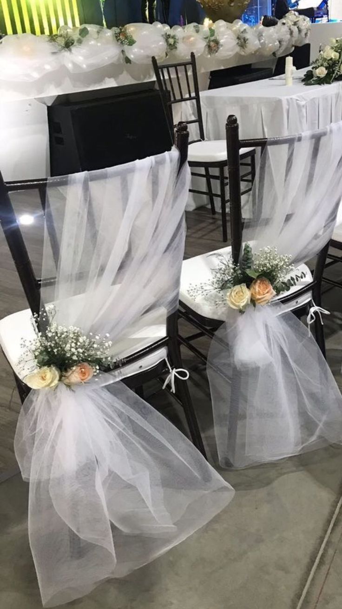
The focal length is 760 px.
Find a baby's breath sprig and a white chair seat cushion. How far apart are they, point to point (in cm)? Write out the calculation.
Baby's breath sprig: pixel (249, 277), depth ≈ 208.3 cm
White chair seat cushion: pixel (209, 300), depth ≈ 217.9 cm
Gap in the image plane ≈ 12.2 cm
Depth gap = 217.9 - 208.3 = 9.6 cm
Distance = √(gap in the image plane² + depth gap²) = √(12.2² + 9.6²) = 15.5 cm
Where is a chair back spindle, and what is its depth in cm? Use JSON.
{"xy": [234, 186], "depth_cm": 200.0}
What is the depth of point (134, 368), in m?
2.04
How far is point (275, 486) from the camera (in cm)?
216.3
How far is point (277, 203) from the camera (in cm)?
205.8
